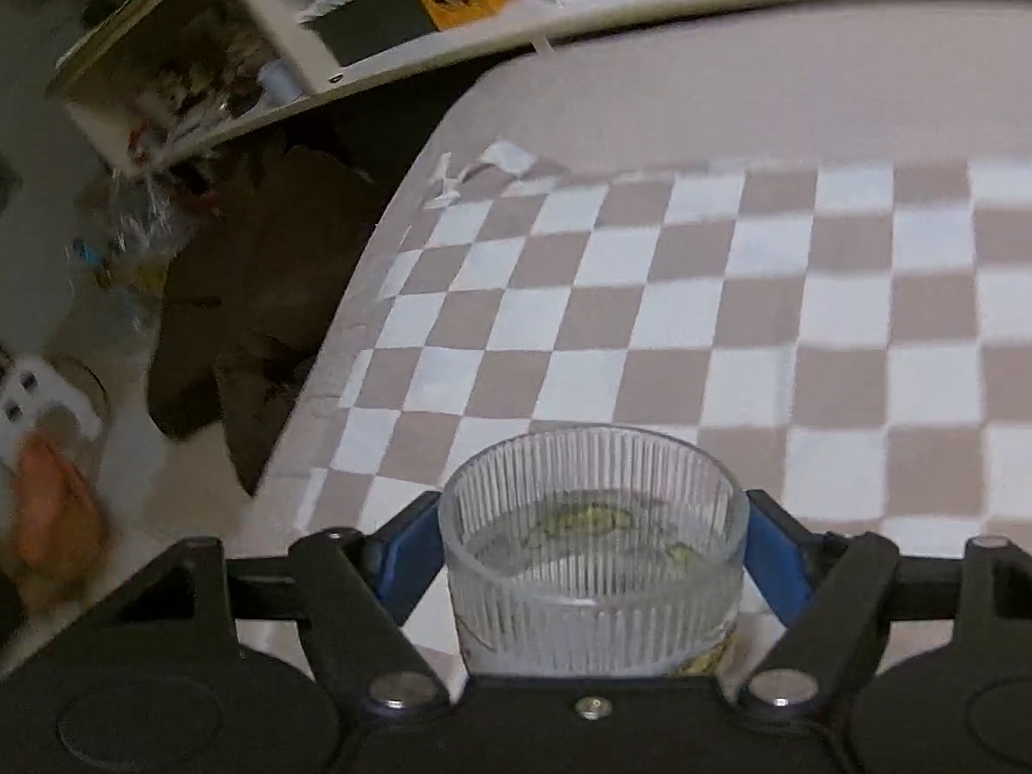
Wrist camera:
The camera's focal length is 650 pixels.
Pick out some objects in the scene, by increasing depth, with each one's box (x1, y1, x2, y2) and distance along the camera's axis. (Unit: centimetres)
brown fabric: [147, 147, 384, 492]; 59.6 cm
clear plastic bag: [67, 173, 200, 330]; 100.3 cm

